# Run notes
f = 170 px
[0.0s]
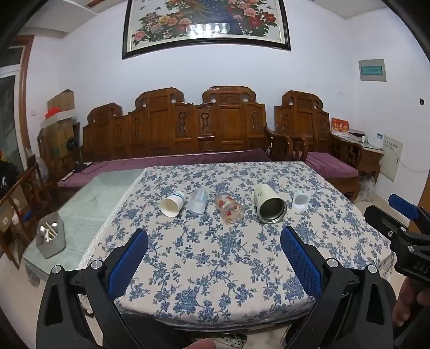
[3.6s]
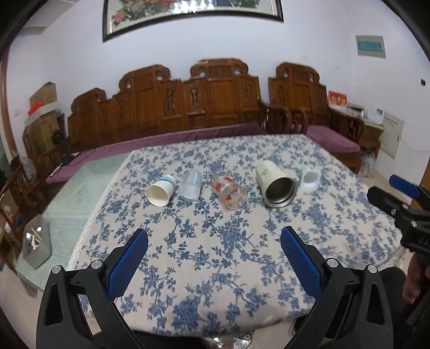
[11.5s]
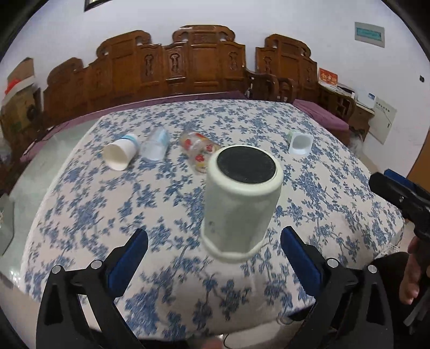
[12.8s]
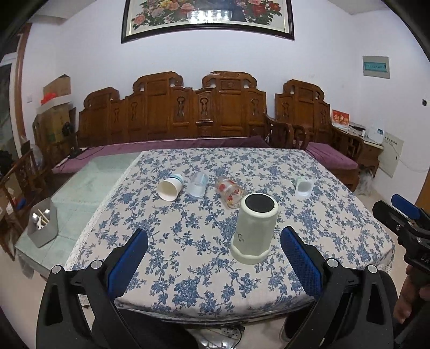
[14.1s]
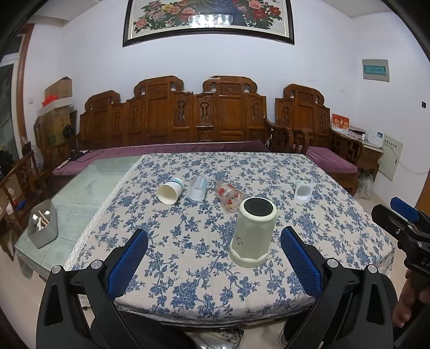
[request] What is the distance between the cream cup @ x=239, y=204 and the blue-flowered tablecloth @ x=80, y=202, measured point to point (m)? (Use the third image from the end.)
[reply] Around 0.33 metres
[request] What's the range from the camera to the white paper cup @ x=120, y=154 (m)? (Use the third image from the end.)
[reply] Around 0.31 metres
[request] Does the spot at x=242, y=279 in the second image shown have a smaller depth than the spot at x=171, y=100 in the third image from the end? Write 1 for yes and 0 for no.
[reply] 1
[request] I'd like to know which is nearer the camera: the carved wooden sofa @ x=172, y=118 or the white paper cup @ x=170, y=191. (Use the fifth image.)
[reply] The white paper cup
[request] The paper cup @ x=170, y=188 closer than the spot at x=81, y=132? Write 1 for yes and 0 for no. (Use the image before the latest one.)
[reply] 1
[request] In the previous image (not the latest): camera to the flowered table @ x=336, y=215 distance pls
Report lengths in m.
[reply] Around 0.42 metres
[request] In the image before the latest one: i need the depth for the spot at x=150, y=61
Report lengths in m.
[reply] Around 1.22 metres
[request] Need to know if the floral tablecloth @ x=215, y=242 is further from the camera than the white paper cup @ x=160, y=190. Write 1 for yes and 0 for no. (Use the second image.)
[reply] 0
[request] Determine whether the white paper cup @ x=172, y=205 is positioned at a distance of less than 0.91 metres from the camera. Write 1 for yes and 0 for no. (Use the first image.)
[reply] 1
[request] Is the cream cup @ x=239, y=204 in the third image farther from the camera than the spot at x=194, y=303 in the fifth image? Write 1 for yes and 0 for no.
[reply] 0
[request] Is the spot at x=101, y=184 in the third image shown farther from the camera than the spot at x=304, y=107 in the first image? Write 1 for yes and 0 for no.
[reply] 0
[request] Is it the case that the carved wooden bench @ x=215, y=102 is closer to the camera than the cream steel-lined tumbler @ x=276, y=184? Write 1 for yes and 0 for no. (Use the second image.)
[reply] 0
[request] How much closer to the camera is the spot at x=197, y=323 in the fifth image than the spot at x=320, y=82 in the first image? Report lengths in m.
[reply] 1.10 metres
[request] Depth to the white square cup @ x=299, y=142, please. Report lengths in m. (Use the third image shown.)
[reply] Around 0.38 metres
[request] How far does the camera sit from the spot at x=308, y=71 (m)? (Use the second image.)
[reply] Around 1.19 metres
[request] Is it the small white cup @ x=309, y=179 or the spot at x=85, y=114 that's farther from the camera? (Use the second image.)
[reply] The spot at x=85, y=114
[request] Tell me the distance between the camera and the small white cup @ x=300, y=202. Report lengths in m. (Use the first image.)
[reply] Around 0.52 metres
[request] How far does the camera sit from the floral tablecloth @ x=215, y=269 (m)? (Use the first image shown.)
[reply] Around 0.35 metres
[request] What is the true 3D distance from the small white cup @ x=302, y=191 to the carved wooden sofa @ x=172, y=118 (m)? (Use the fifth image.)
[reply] Around 1.34 metres
